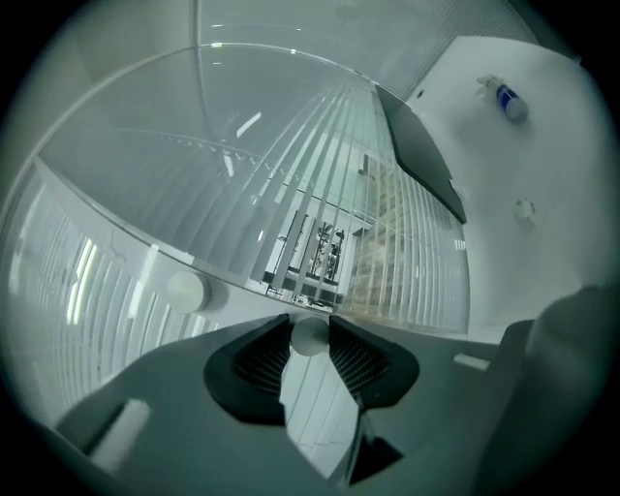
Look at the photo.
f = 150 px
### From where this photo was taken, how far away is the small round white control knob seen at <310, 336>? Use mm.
100 mm

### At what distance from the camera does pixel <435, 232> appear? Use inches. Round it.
9 in

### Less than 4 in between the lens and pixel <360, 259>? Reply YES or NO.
NO

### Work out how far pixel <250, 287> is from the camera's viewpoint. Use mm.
115 mm

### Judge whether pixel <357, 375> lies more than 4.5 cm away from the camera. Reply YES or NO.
YES

